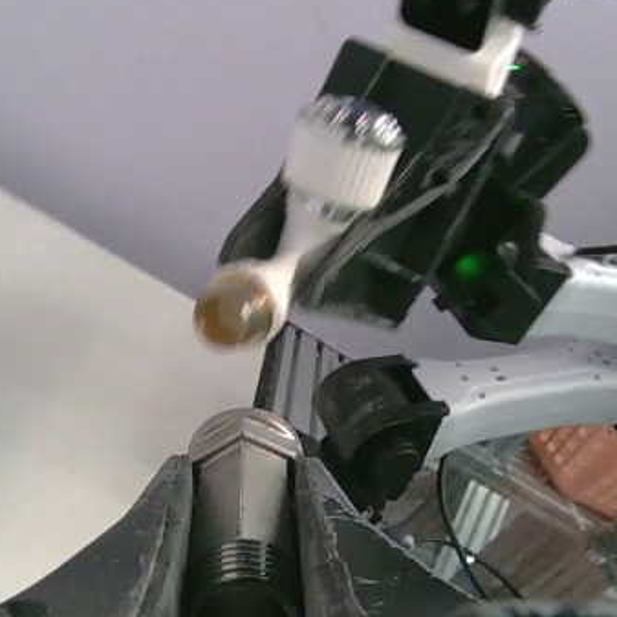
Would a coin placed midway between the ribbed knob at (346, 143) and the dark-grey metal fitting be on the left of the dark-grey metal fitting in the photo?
no
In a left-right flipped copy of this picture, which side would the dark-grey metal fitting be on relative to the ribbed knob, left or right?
right
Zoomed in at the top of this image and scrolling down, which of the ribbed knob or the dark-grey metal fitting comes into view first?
the ribbed knob
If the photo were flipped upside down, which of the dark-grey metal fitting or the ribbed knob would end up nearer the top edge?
the dark-grey metal fitting
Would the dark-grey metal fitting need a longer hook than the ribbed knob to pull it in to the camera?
no
